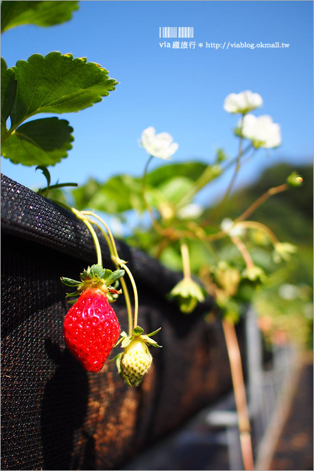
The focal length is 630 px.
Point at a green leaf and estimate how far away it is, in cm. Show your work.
Location: (57, 85)
Opposite edges: (17, 92), (115, 80)
Size in the image = √((115 − 17)² + (92 − 80)²) = 99 px
Actual size ≈ 5.0 cm
Depth = focal length × actual size ÷ size in the image = 630 × 5.0 ÷ 99 = 31.8 cm
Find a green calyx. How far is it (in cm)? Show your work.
Location: (96, 281)
Opposite edges: (61, 282), (124, 274)
Size in the image = √((124 − 61)² + (282 − 274)²) = 64 px
Actual size ≈ 2.9 cm
Depth = focal length × actual size ÷ size in the image = 630 × 2.9 ÷ 64 = 28.5 cm
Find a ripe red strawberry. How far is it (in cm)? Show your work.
Location: (91, 329)
Opposite edges: (90, 370), (92, 287)
Size in the image = √((92 − 90)² + (370 − 287)²) = 83 px
Actual size ≈ 3.8 cm
Depth = focal length × actual size ÷ size in the image = 630 × 3.8 ÷ 83 = 28.8 cm
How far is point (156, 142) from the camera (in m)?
0.36
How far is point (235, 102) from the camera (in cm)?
42.3
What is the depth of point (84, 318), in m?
0.29
